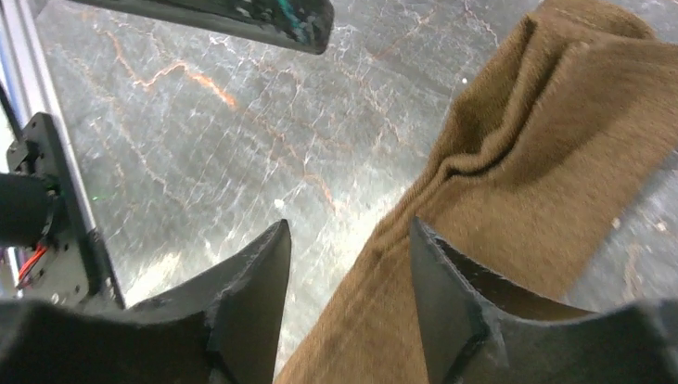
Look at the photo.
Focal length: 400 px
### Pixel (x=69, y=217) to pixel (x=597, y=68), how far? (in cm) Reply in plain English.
The estimated distance from pixel (x=597, y=68) to pixel (x=69, y=217) is 38.8 centimeters.

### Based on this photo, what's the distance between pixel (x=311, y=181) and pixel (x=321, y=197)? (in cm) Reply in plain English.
Between pixel (x=311, y=181) and pixel (x=321, y=197), the distance is 1.2 centimeters.

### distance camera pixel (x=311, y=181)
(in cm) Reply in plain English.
The depth at pixel (x=311, y=181) is 24.5 centimeters.

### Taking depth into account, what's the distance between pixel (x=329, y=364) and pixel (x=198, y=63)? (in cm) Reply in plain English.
A straight line from pixel (x=329, y=364) to pixel (x=198, y=63) would be 23.8 centimeters long.

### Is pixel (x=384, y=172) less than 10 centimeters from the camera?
nope

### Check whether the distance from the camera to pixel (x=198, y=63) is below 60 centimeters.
yep

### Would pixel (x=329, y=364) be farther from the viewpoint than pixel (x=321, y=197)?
nope

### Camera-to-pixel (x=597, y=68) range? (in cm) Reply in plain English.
The camera sees pixel (x=597, y=68) at a depth of 14.8 centimeters.

